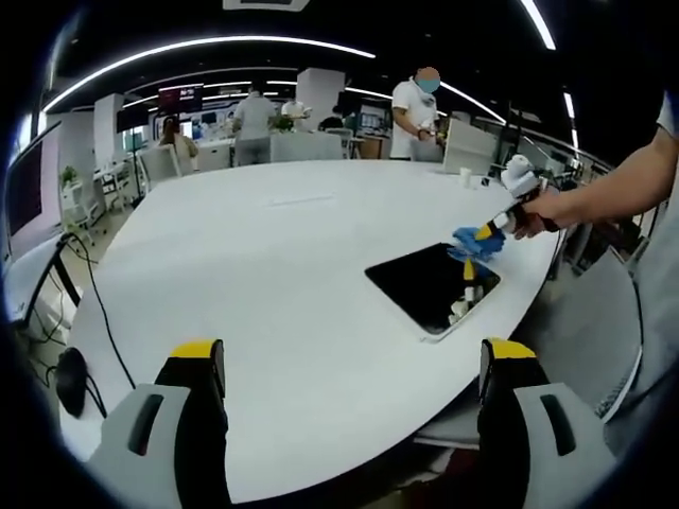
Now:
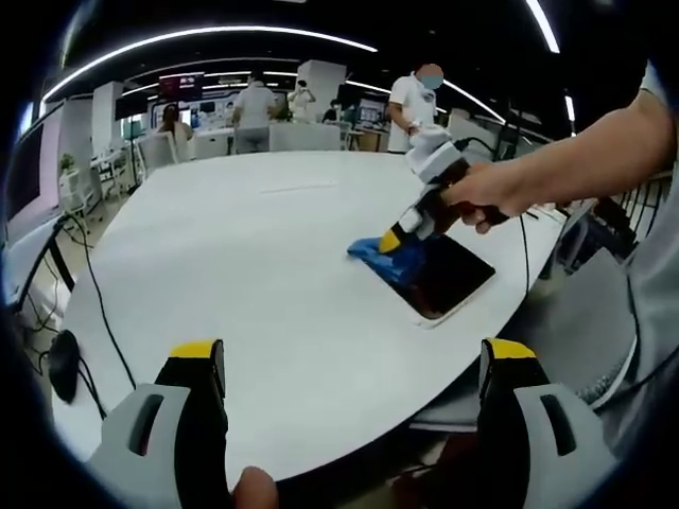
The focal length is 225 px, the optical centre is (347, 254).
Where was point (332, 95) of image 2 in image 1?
[332, 103]
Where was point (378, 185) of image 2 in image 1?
[380, 194]
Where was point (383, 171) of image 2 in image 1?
[385, 179]
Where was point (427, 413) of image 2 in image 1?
[431, 428]
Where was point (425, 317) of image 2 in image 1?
[429, 332]
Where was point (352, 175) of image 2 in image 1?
[355, 185]
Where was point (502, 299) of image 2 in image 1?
[507, 308]
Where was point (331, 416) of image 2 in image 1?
[336, 432]
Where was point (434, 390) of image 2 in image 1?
[438, 405]
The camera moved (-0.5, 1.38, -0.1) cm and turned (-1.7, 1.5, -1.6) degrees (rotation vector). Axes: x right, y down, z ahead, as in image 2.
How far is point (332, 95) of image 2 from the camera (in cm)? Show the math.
Same point in image 1: (332, 103)
Lens distortion: too large to triangulate
Estimated depth ≈ 398.8 cm
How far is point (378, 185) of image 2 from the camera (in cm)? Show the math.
Same point in image 1: (380, 194)
Lens distortion: small
With the camera's turn undone = (380, 194) rotated by (1.7, -1.5, 1.6) degrees = (376, 188)
Shift in y = 188 - 185 = 3 px, too small to triangulate
Estimated depth ≈ 81.7 cm
